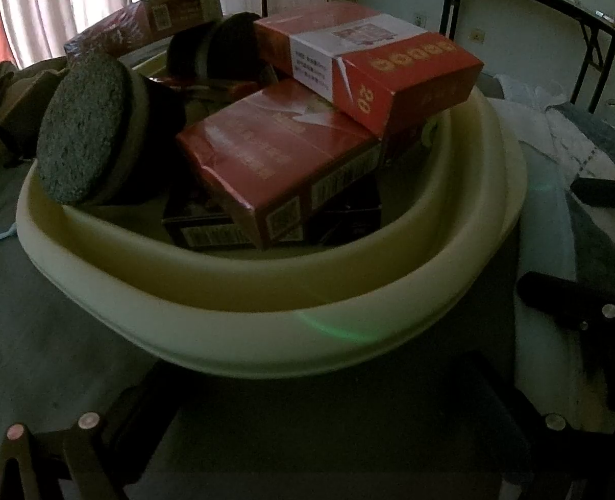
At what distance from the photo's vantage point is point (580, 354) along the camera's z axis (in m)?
0.104

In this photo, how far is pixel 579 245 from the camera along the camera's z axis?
0.417ft

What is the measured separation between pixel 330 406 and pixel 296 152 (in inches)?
4.08

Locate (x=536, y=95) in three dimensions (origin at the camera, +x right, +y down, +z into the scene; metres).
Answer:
(0.226, -0.160, 0.228)

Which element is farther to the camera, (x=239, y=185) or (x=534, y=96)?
(x=534, y=96)

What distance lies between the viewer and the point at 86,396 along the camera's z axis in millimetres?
122

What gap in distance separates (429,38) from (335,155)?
72 mm

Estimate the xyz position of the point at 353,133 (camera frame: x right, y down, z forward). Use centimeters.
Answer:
(1.7, -4.5, 11.6)

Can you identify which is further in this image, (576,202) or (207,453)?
(576,202)

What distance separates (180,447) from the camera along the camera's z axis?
0.110 m

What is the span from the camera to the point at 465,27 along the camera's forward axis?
1.365 metres

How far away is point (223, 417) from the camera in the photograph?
120 millimetres

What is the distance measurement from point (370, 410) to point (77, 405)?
149 mm

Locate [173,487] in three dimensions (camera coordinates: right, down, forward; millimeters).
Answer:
(-60, 102, 100)

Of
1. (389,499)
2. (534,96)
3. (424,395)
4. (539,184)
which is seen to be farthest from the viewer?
(534,96)

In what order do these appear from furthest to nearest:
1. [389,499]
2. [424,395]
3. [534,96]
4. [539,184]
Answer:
[534,96], [539,184], [424,395], [389,499]

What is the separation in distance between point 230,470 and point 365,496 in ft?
0.188

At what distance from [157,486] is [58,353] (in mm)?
97

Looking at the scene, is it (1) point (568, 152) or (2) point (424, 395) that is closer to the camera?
(2) point (424, 395)

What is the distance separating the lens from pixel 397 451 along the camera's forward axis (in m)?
0.109

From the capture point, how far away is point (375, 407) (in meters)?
0.122

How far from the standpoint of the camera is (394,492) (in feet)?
0.321

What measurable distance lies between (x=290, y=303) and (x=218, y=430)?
0.072 metres
